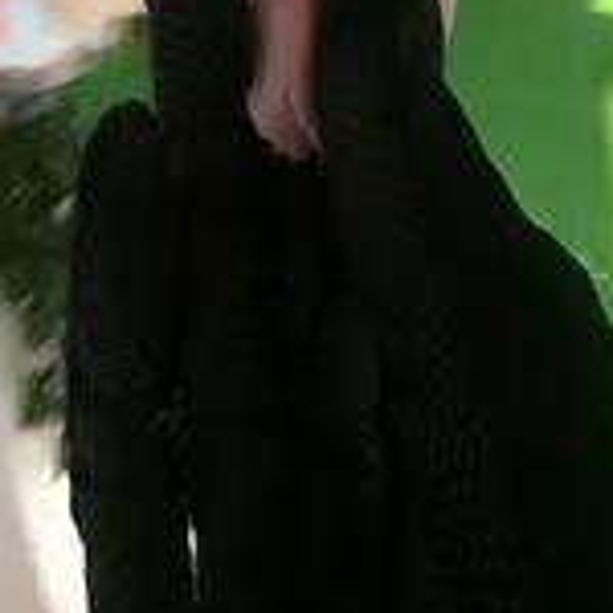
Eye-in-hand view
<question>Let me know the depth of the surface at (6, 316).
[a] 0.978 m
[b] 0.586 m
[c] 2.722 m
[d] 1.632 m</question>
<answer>c</answer>
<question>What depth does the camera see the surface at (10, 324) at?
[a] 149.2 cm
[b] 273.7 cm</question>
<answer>b</answer>
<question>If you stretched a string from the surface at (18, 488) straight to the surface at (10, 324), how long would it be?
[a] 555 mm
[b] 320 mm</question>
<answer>a</answer>
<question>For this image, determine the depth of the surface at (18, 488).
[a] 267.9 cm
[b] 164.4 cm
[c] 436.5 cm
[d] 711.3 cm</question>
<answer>a</answer>
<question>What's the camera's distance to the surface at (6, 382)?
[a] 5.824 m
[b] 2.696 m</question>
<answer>b</answer>
